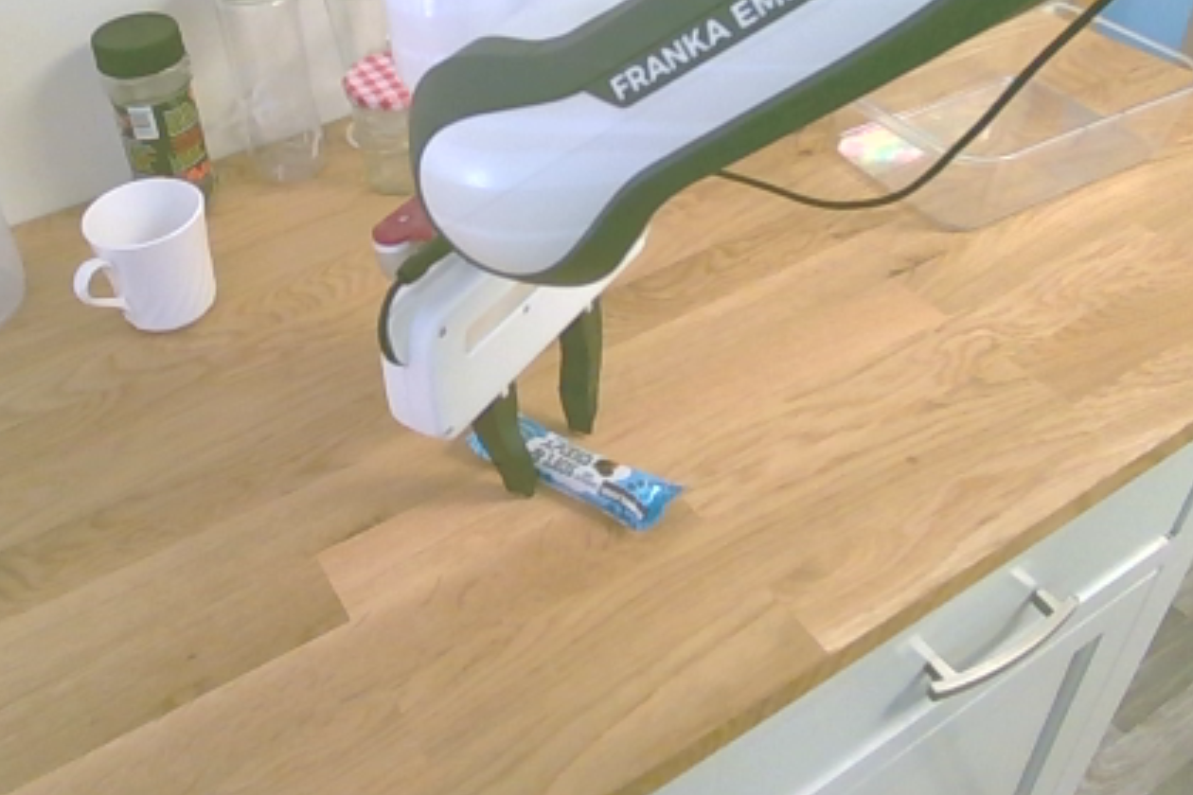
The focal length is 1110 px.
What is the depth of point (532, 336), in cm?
58.5
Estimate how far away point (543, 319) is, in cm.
59.0
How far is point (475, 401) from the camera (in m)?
0.558
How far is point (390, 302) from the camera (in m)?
0.513
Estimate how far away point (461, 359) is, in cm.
54.1
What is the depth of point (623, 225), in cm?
38.0
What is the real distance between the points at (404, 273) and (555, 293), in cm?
10.8
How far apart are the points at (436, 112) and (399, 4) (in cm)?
11.2
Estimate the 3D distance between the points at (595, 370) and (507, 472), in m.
0.080
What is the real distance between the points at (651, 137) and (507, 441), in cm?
29.4
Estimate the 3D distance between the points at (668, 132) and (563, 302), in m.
0.259
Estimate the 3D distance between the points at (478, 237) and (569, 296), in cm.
21.1
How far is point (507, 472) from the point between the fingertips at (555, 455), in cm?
4.4
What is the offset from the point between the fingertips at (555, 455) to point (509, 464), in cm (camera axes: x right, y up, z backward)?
-2.9, 0.3, 4.2
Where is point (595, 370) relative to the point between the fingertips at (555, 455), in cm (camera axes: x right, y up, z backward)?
2.3, 5.2, 0.8
